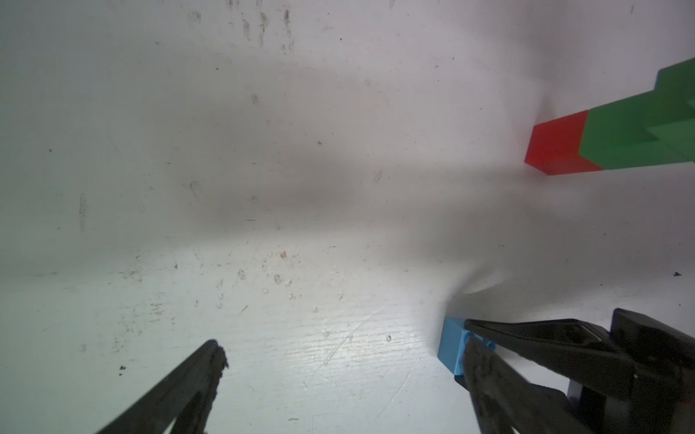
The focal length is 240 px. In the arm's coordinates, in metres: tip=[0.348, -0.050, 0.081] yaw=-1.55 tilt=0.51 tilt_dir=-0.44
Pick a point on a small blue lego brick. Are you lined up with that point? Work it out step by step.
Small blue lego brick: at (454, 335)
Where the gripper would land: (318, 291)
Offset right in the picture ≈ 0.101 m
Offset up in the picture ≈ -0.037 m
Picture right, in the arm's axes = (cos(yaw), sin(yaw)) = (cos(-1.55), sin(-1.55)) = (0.021, -1.000)
Picture up, in the arm's axes = (-sin(yaw), cos(yaw)) = (1.000, 0.021)
Move = offset right * picture right + offset up * picture up = 0.101 * (0.021, -1.000) + (-0.037) * (1.000, 0.021) = (-0.035, -0.102) m
Goal = tip + move = (0.348, -0.050) + (-0.035, -0.102) = (0.313, -0.152) m
Length of the move = sqrt((-0.035)^2 + (-0.102)^2) = 0.108 m
Lined up (within 0.02 m)? 0.108 >= 0.02, so no
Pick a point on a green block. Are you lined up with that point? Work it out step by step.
Green block: at (616, 145)
Where the gripper would land: (318, 291)
Offset right in the picture ≈ 0.179 m
Offset up in the picture ≈ 0.088 m
Picture right, in the arm's axes = (cos(yaw), sin(yaw)) = (cos(-1.55), sin(-1.55)) = (0.021, -1.000)
Picture up, in the arm's axes = (-sin(yaw), cos(yaw)) = (1.000, 0.021)
Move = offset right * picture right + offset up * picture up = 0.179 * (0.021, -1.000) + 0.088 * (1.000, 0.021) = (0.092, -0.177) m
Goal = tip + move = (0.348, -0.050) + (0.092, -0.177) = (0.440, -0.227) m
Length of the move = sqrt(0.092^2 + (-0.177)^2) = 0.199 m
Lined up (within 0.02 m)? 0.199 >= 0.02, so no
